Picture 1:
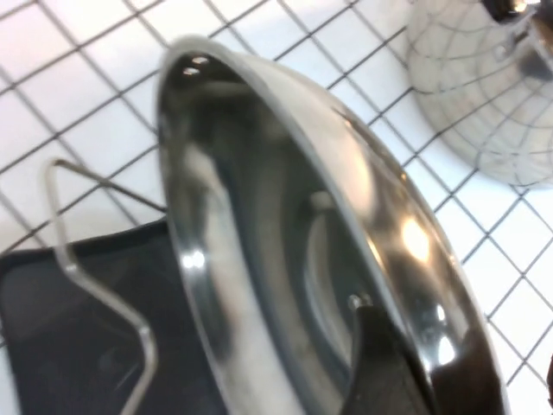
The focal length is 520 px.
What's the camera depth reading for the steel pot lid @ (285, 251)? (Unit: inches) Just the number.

9

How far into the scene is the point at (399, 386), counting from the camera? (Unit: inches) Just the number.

3

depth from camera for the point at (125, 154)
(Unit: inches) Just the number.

15

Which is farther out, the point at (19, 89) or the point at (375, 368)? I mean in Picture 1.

point at (19, 89)

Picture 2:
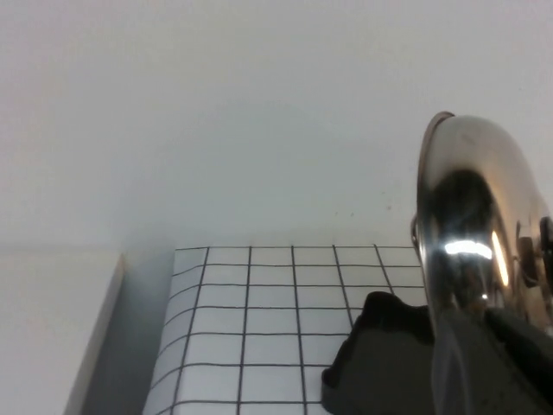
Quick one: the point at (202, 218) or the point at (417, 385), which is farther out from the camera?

point at (202, 218)

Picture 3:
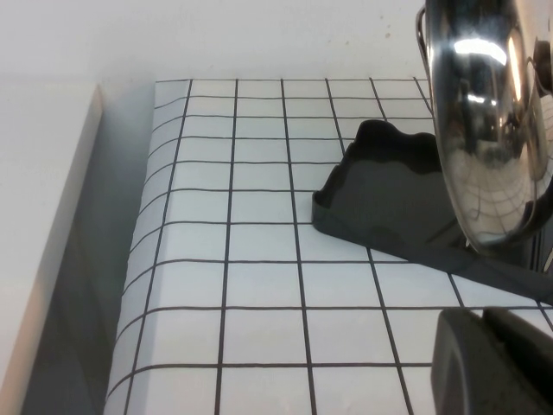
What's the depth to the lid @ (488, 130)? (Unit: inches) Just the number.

11

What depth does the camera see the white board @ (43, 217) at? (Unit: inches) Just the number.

17

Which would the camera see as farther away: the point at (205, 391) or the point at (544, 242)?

point at (544, 242)

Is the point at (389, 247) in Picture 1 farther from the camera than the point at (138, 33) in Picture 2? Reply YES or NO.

NO

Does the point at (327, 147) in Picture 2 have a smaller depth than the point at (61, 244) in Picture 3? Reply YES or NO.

NO

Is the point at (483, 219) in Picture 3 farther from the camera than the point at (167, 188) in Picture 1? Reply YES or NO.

YES

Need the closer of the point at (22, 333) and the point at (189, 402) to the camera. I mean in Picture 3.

point at (189, 402)

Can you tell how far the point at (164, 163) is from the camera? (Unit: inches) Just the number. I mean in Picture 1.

10

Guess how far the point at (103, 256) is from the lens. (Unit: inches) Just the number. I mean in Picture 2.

25

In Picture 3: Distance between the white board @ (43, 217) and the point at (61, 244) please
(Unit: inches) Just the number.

1

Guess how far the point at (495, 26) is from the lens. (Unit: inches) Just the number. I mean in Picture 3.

10

